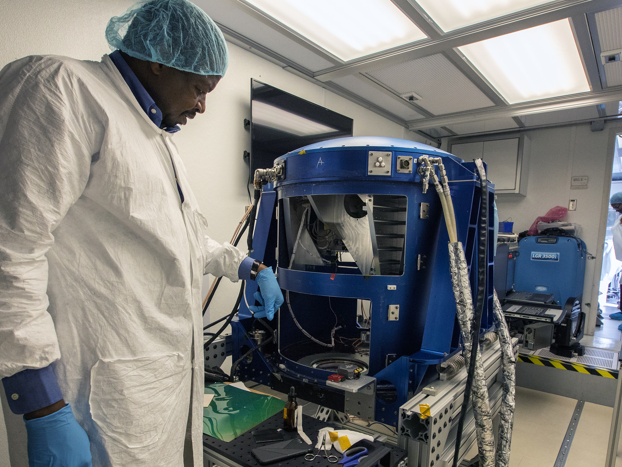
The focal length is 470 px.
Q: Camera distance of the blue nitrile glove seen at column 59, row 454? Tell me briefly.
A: 0.93 m.
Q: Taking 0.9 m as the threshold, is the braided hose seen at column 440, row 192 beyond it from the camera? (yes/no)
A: yes
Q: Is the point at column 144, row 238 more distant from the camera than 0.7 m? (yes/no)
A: yes
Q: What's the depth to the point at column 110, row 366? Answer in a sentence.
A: I'd estimate 0.99 m.
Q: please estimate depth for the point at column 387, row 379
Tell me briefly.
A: Depth: 1.45 m.
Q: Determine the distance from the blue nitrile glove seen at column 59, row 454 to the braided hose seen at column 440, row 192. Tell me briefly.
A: roughly 1.17 m
